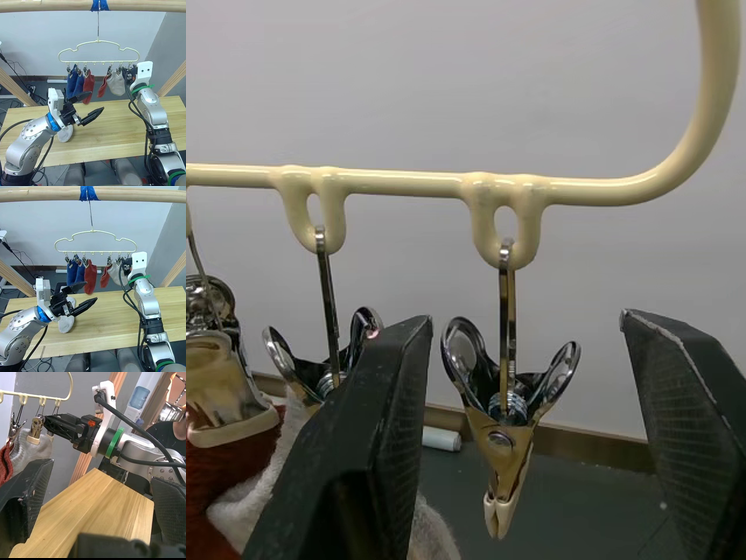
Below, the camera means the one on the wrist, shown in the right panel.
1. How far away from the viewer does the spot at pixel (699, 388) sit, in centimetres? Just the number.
6.8
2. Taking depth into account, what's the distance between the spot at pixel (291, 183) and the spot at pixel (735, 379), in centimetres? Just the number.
13.3
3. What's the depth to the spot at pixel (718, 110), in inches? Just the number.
3.8
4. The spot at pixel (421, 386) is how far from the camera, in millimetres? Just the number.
91
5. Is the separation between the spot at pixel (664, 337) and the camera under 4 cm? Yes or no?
no
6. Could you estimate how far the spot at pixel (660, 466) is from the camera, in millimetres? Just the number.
86
